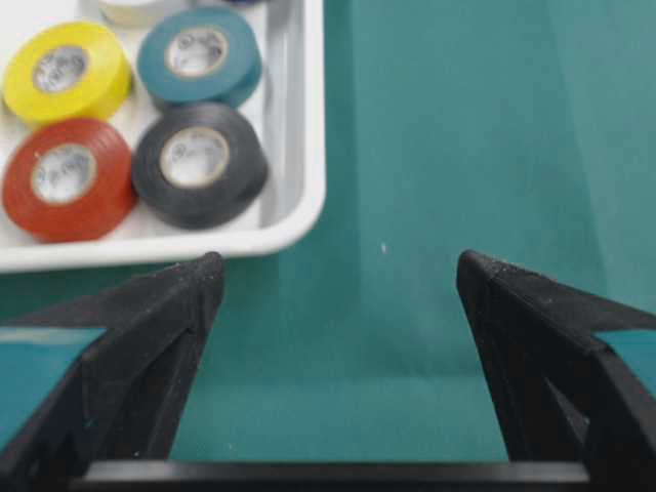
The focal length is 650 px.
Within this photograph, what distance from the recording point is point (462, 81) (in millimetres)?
372

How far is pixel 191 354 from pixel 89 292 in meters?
0.218

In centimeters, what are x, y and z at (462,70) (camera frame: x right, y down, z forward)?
(8.4, -9.9, 37.5)

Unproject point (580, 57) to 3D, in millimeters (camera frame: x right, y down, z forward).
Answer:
(149, -104, 368)

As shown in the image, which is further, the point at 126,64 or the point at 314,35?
the point at 126,64

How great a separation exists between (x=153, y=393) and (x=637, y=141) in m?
0.299

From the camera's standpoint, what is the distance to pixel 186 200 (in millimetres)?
332

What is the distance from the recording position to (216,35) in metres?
0.384

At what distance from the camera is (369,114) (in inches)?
14.58

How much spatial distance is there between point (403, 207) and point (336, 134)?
0.060m

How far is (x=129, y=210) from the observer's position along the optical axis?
356 mm

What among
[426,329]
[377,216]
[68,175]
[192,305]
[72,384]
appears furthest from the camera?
[68,175]

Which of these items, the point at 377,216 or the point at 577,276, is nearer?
the point at 577,276

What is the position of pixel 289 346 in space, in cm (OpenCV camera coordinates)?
(-1.3, 5.1, 31.4)

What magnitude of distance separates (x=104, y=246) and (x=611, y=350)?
256mm

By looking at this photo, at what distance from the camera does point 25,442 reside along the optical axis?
91 millimetres

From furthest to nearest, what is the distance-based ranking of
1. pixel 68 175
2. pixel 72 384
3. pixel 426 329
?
pixel 68 175
pixel 426 329
pixel 72 384

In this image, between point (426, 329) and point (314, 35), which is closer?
point (426, 329)

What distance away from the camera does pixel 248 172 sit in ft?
1.111

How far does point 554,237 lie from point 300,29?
6.92 inches

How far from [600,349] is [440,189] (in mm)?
254

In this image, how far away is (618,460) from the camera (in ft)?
0.278

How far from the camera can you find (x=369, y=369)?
0.997 ft
